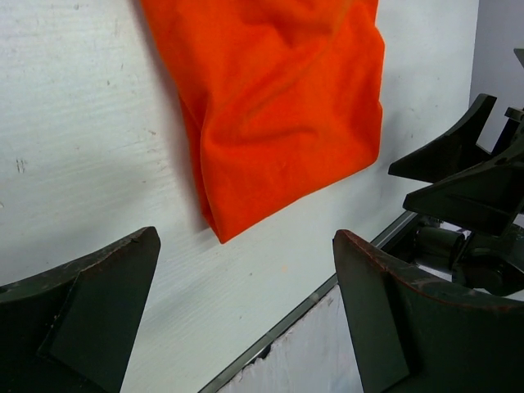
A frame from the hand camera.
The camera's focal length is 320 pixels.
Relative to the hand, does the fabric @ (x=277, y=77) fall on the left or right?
Right.
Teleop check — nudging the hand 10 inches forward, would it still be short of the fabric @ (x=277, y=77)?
No.
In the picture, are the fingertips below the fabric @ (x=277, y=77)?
Yes.
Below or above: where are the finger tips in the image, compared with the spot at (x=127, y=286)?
Above.
